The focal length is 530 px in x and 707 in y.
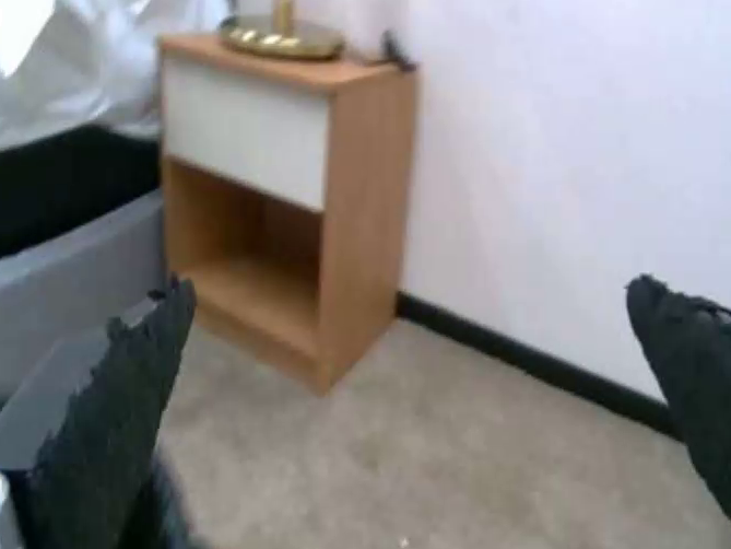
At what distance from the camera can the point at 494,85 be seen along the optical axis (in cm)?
103.9

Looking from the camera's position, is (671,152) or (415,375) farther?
(415,375)

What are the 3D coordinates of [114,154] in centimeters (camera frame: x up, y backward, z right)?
(17.2, -102.8, -48.1)

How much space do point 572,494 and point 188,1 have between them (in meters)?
1.059

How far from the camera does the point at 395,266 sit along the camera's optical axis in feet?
3.891

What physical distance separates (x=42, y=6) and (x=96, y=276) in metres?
0.384

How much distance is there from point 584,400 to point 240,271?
769 mm

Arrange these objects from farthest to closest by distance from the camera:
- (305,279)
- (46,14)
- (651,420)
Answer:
(305,279), (651,420), (46,14)

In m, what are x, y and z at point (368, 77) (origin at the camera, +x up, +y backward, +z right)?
(0.254, -0.925, 0.006)

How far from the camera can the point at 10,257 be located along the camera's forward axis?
87.1 cm

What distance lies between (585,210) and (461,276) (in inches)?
10.86

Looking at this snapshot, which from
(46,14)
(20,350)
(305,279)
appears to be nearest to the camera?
(46,14)

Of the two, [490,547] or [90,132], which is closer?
[490,547]

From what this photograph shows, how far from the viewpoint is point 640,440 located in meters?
1.003

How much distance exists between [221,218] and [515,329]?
679 mm

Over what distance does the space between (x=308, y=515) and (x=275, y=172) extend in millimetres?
434

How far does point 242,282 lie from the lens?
116.9cm

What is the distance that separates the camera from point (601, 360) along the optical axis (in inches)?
41.53

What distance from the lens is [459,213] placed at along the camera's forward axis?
1.136 m

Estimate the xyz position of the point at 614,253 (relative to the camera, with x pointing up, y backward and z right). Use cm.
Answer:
(3.0, -99.9, 47.0)

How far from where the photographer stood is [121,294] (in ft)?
3.451

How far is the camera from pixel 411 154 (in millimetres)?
1137

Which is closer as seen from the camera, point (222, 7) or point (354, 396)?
point (354, 396)
